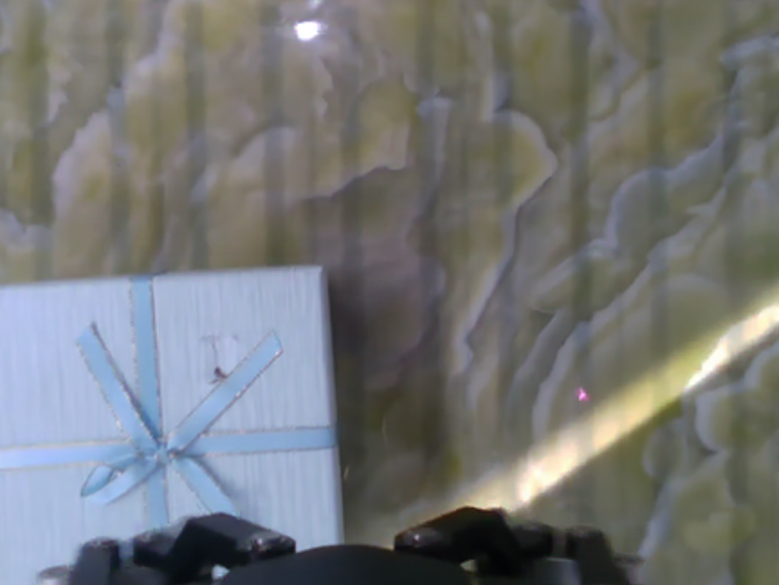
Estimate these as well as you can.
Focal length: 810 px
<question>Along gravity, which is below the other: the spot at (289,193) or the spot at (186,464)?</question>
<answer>It's the spot at (289,193).</answer>
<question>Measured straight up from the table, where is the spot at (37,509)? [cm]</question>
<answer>It's 7.5 cm up.</answer>
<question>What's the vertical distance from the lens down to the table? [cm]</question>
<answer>It's 41.9 cm up.</answer>
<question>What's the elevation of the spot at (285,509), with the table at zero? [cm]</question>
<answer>Its height is 7.6 cm.</answer>
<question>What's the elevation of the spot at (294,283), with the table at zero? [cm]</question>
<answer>It's 7.4 cm up.</answer>
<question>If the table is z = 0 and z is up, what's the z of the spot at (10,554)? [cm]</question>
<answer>It's 7.3 cm up.</answer>
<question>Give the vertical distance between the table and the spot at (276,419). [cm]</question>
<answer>Its height is 7.7 cm.</answer>
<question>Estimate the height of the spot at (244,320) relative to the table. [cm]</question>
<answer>It's 7.5 cm up.</answer>
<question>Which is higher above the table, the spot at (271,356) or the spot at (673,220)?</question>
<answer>The spot at (271,356) is higher.</answer>
